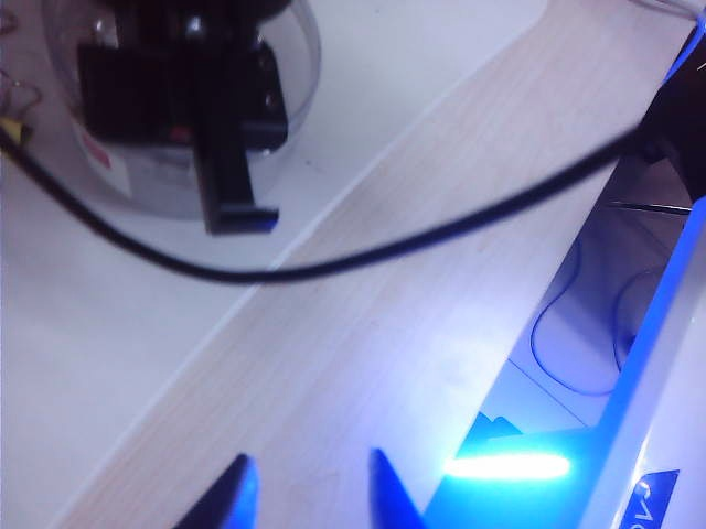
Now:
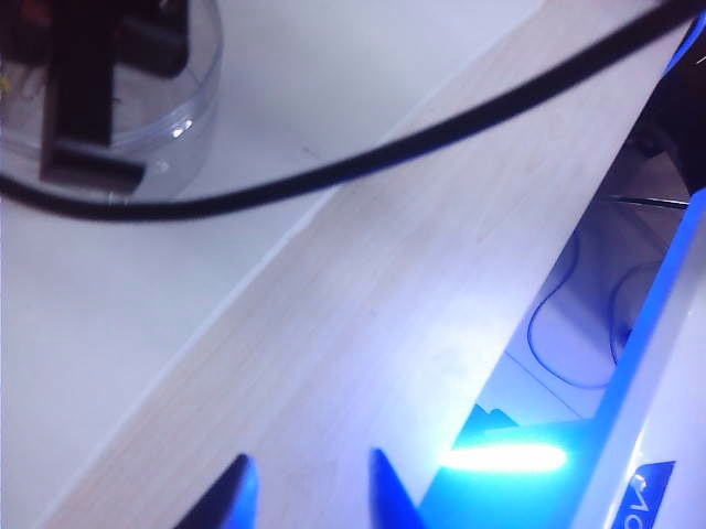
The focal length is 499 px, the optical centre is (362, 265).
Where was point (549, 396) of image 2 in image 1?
[553, 403]
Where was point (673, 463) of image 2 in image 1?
[677, 472]
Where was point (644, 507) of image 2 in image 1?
[648, 516]
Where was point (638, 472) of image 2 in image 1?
[642, 480]
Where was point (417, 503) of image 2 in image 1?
[421, 509]
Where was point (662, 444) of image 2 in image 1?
[666, 453]
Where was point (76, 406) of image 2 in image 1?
[82, 417]
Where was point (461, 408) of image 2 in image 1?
[464, 417]
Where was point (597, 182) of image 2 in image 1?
[598, 190]
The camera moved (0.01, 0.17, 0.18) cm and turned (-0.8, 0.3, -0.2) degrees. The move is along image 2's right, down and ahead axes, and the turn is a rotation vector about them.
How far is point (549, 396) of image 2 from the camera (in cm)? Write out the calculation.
In image 1: (553, 403)
Lens distortion: small
With the camera's turn undone = (553, 403) rotated by (0.8, -0.3, 0.2) degrees = (549, 396)
Parallax in x = 549 - 549 = 0 px, too small to triangulate
Estimated depth ~ 121.1 cm
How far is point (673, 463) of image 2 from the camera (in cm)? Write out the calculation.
In image 1: (677, 472)
Lens distortion: small
With the camera's turn undone = (677, 472) rotated by (0.8, -0.3, 0.2) degrees = (671, 464)
Parallax in x = 671 - 673 = -2 px, too small to triangulate
Estimated depth ~ 33.9 cm
